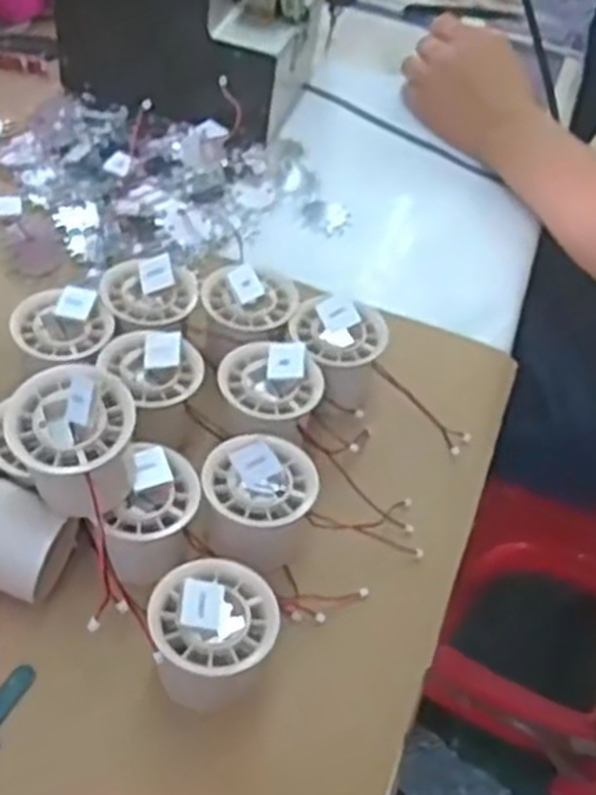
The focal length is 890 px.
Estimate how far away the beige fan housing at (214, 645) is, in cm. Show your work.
Endpoints: (214, 557), (214, 711)
Actual span ≈ 7.0 cm
Apparent span = 711 - 557 = 154 px
Depth = focal length · actual span / apparent span = 890 · 7.0 / 154 = 40.5 cm
